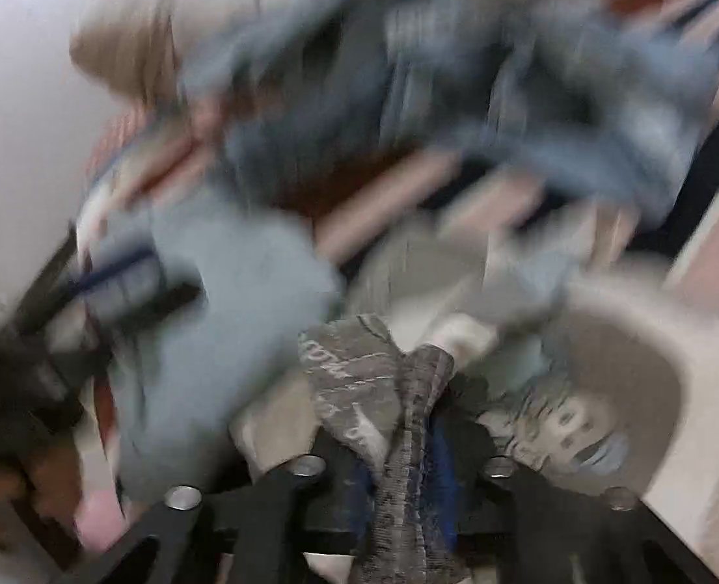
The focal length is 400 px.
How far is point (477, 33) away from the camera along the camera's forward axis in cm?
23.3

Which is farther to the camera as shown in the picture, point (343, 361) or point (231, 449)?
point (231, 449)

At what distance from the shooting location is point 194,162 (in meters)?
0.47

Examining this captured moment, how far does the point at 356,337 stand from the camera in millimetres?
123

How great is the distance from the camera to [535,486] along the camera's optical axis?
0.07 metres

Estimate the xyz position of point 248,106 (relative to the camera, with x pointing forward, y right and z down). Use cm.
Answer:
(27.7, -8.7, -14.1)

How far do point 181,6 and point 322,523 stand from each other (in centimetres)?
59.1

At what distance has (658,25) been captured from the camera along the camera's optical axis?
0.32 m

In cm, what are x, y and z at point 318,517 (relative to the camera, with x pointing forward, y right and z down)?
(7.3, -0.9, 4.7)

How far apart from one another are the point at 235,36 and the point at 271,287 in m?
0.25

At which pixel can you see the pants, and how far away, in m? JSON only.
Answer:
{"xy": [581, 121], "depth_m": 0.238}

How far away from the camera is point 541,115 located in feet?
0.82

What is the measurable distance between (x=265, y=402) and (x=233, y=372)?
2.3cm

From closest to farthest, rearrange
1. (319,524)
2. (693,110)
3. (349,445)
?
1. (319,524)
2. (349,445)
3. (693,110)

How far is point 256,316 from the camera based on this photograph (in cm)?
22.4

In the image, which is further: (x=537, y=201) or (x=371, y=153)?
(x=371, y=153)

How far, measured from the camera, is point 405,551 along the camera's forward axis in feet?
0.27

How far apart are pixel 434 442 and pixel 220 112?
10.98 inches
